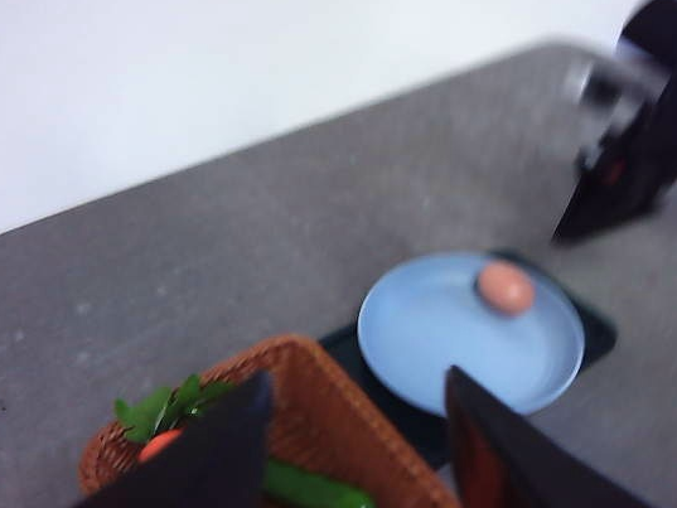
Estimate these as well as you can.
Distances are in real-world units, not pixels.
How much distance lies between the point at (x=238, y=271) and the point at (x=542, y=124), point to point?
About 50.6 centimetres.
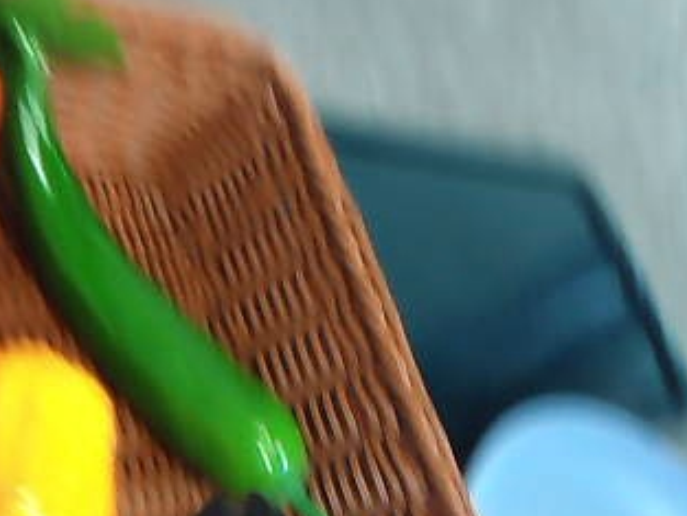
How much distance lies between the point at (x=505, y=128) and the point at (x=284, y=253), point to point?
About 26.6 centimetres.
